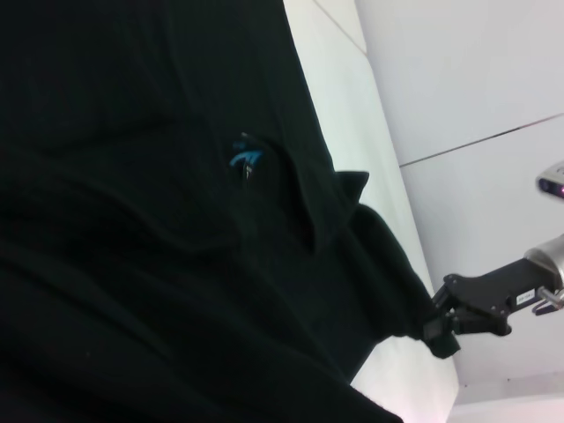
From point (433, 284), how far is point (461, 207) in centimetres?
13.6

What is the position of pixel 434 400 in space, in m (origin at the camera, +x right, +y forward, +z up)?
(0.196, 0.674, -0.232)

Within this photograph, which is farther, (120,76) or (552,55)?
(552,55)

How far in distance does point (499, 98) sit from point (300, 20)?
0.397 meters

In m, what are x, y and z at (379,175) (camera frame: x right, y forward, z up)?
(0.147, 0.763, 0.056)

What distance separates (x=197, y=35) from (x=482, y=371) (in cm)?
75.8

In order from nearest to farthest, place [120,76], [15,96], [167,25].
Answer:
[15,96] → [120,76] → [167,25]

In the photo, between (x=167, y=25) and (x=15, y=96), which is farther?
(x=167, y=25)

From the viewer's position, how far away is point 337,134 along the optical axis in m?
0.626

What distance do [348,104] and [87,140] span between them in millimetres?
515

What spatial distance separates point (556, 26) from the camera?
2.647 ft

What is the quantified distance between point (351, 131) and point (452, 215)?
29.7 centimetres

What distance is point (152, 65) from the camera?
306 millimetres

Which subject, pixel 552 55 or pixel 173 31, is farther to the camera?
pixel 552 55

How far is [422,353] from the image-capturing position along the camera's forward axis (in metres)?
0.695

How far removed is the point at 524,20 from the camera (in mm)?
827

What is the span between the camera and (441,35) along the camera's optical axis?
0.887m

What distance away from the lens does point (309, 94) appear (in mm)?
531

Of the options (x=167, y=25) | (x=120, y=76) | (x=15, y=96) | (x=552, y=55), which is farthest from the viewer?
(x=552, y=55)

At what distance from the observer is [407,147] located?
0.915 metres

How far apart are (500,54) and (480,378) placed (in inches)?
20.60

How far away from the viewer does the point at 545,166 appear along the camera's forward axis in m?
0.817

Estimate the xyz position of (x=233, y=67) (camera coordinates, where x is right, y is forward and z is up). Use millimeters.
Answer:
(-32, 403, 110)
